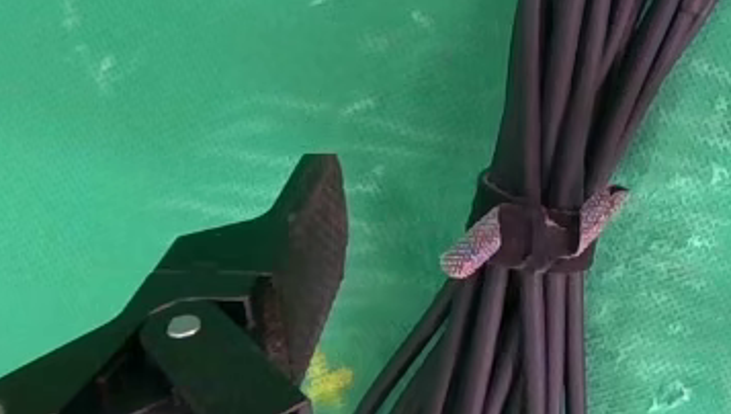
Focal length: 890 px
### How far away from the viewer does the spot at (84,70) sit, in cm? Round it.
19 centimetres.

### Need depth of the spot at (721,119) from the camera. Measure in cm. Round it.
16 centimetres.

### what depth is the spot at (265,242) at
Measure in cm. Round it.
The spot at (265,242) sits about 14 centimetres away.

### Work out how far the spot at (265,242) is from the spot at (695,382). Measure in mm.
Around 95 millimetres, point to point.

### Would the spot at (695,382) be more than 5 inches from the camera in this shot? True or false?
true

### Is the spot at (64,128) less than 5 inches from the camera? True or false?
false

